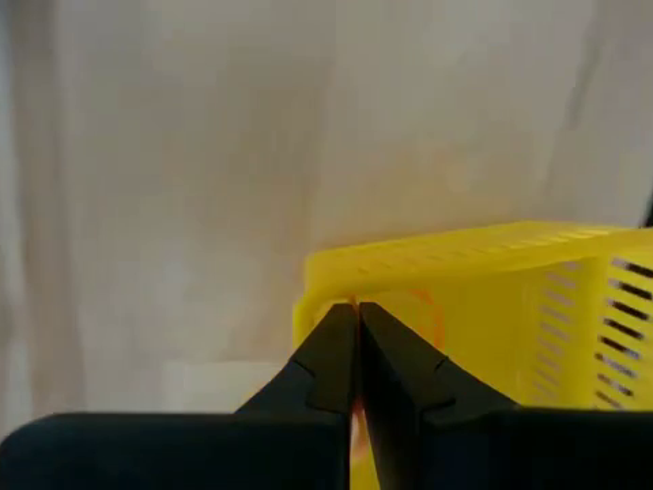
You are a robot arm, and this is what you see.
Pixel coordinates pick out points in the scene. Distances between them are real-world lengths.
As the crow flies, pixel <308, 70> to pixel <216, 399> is 0.119 metres.
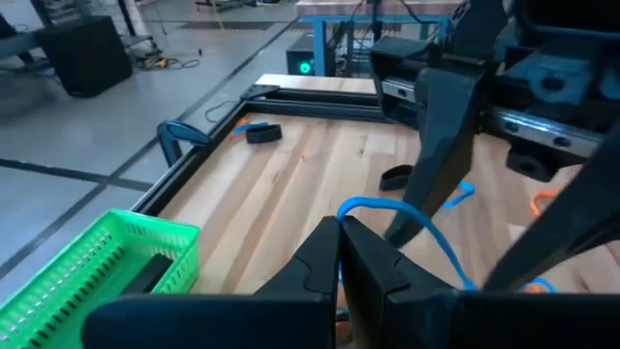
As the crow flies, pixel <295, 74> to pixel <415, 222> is 2.104 metres.
